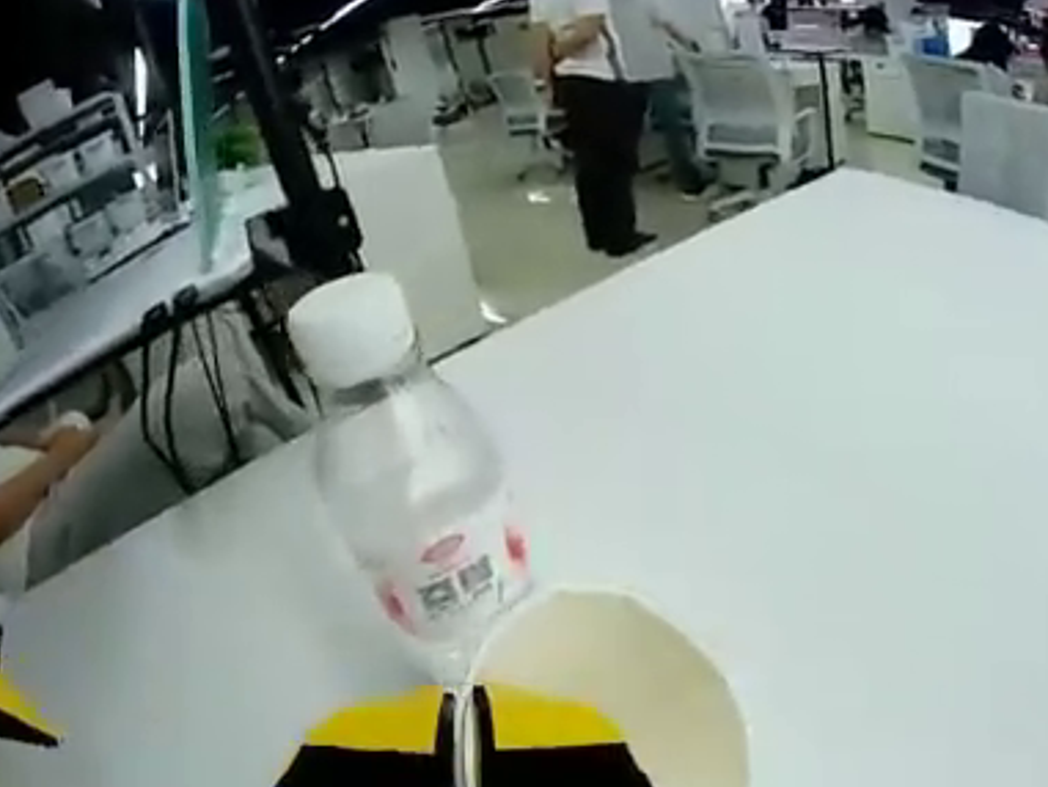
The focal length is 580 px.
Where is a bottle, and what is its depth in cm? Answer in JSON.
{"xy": [411, 482], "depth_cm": 15.6}
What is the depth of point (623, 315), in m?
0.466
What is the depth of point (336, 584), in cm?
30.4
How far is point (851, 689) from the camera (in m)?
0.172
